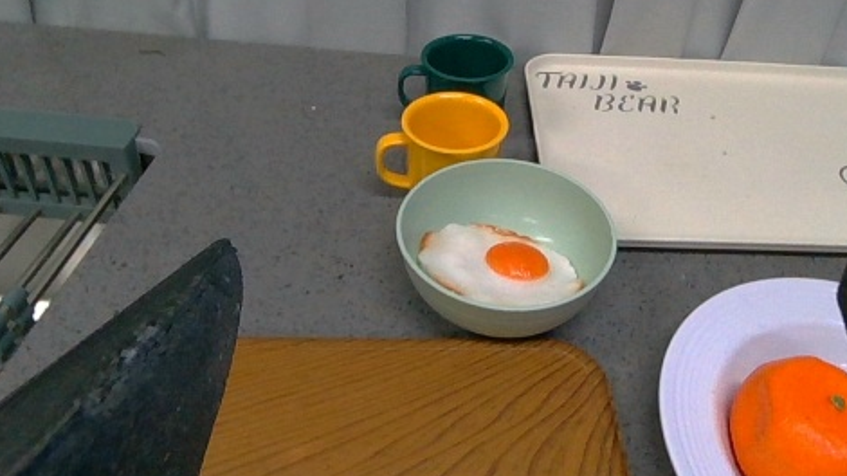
The end effector reaches the orange at [806, 439] with its fingertips after moving 15 cm right, 22 cm down and 14 cm forward.
